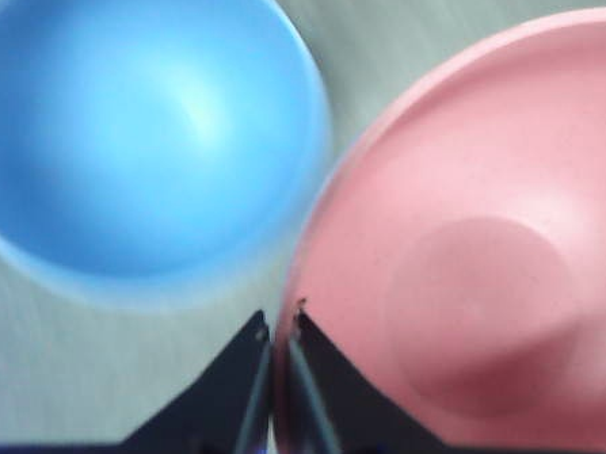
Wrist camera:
[request] What's the range from the camera to the red bowl @ (514, 279)?
[reply] About 17.4 cm
[request] Where along the depth axis is the point at (237, 140), counting from the camera?
[reply] About 30.1 cm
[request] Find the real distance, not the image one, between the red bowl @ (514, 279) and the point at (117, 147).
[reply] About 19.6 cm
[request] how much deeper in the frame is the point at (338, 76) than the point at (117, 147)
[reply] About 5.2 cm
[request] Tell me how far into the scene the point at (442, 151) sits, measured from the camera.
[reply] About 15.9 cm
[request] Could you work out the distance between the point at (442, 151) and the point at (68, 321)?
[reply] About 20.8 cm
[request] Let me know the depth of the point at (68, 321).
[reply] About 29.0 cm
